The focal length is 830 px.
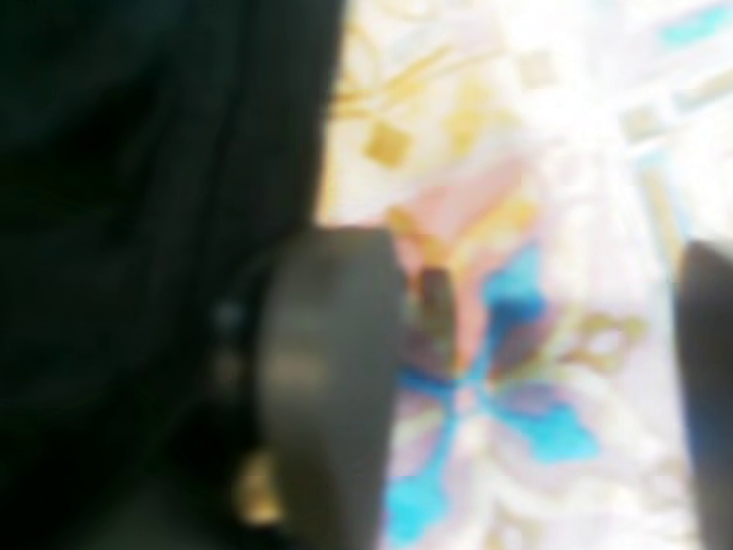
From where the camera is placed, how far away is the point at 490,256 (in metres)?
0.164

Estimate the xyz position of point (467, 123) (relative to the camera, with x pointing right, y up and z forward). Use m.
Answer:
(0.020, 0.029, 0.163)

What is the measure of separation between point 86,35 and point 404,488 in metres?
0.099

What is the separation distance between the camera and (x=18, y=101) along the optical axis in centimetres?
15.3

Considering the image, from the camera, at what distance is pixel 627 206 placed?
0.533 feet

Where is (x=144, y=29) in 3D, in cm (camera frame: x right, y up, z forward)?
(-3.5, 4.0, 15.0)

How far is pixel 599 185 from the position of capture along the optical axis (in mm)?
163

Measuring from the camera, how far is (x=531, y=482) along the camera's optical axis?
0.165m

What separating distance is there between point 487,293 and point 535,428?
0.097 ft

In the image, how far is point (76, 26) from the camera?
0.497 ft

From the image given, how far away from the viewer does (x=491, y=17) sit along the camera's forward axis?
6.38 inches

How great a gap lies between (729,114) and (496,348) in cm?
6.7

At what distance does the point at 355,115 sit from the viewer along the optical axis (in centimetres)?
16.4

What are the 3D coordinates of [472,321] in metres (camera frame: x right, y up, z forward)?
(0.021, -0.009, 0.165)

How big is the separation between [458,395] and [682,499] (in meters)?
0.053

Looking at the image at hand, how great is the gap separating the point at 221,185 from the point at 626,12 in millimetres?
84

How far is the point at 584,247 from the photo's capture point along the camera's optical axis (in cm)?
16.3

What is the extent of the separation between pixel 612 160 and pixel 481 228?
0.030 metres
